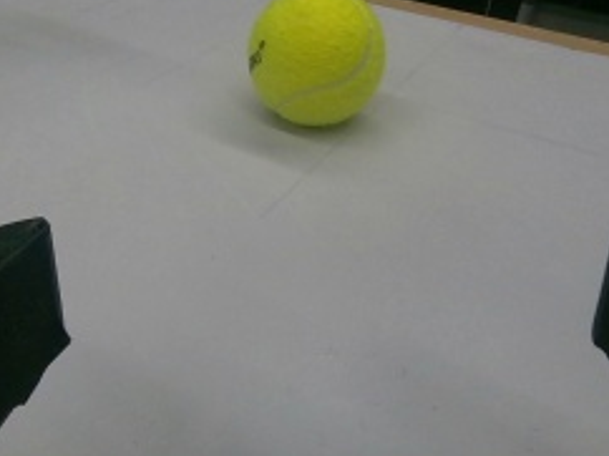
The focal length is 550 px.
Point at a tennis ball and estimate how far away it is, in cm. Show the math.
Position in the image: (315, 39)
Edge pixels: (250, 54), (383, 54)
Size in the image = 383 - 250 = 133 px
Real size ≈ 6.0 cm
Depth = focal length * real size / size in the image = 550 * 6.0 / 133 = 24.8 cm
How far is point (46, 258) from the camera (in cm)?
8.3
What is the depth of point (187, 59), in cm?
33.7
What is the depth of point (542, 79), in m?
0.34
